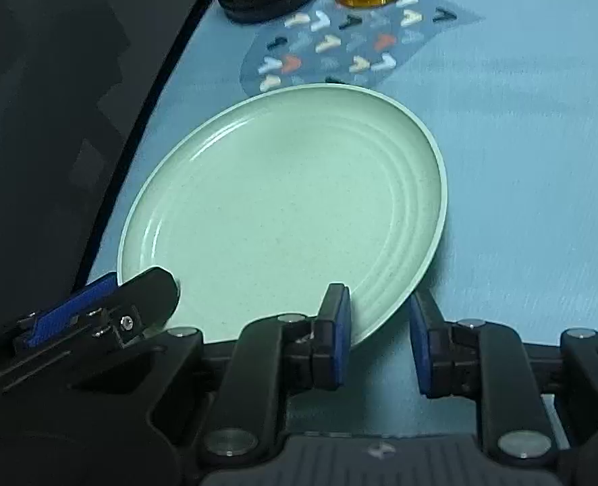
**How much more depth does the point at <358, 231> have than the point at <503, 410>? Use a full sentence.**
From the viewpoint, the point at <358, 231> is farther than the point at <503, 410> by approximately 11 cm.

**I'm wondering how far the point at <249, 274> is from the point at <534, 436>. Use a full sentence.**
The real-world distance between the point at <534, 436> and the point at <249, 274> is approximately 13 cm.

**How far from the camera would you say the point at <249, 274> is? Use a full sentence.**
Relative to the camera, the point at <249, 274> sits at a depth of 18 cm.

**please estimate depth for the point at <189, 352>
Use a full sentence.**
The image puts the point at <189, 352> at a depth of 9 cm.

